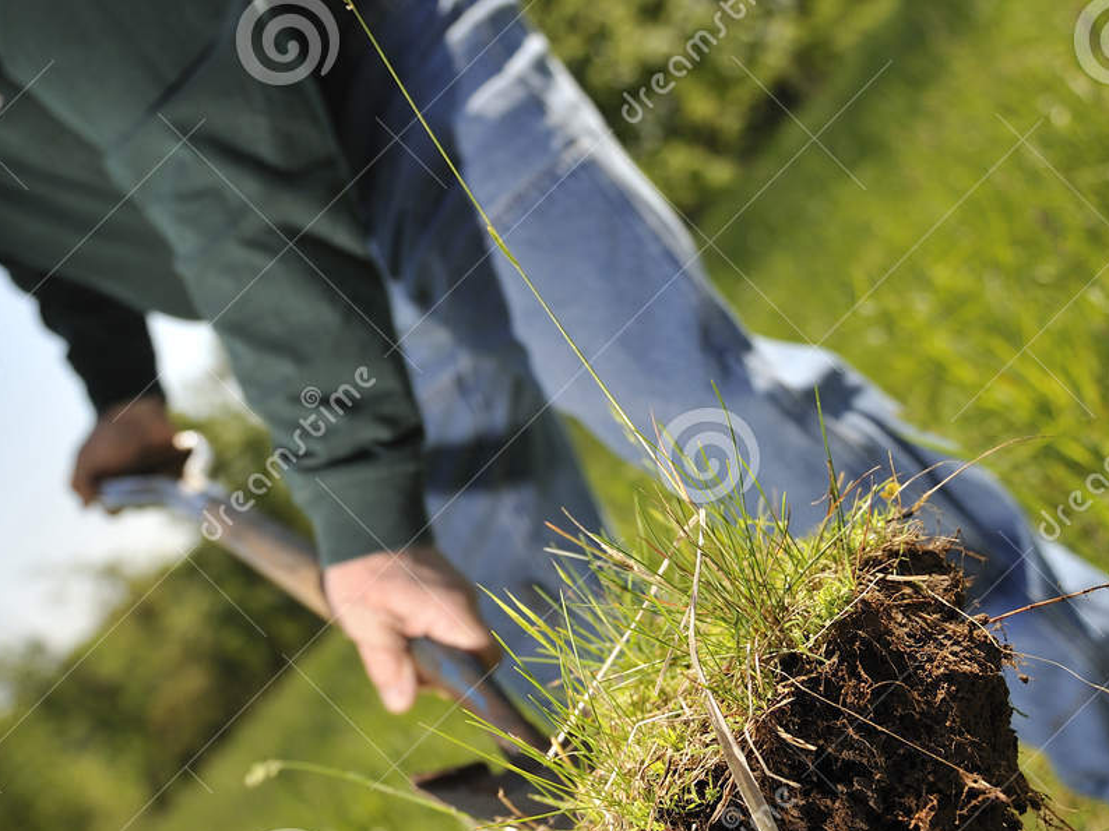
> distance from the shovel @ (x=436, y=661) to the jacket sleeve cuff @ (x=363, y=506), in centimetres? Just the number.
13.8
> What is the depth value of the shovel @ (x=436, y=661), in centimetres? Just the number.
101.1
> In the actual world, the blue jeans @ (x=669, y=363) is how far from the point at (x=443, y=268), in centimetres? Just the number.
23.3
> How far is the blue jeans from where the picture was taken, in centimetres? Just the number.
97.3
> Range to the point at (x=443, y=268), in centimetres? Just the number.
107.9
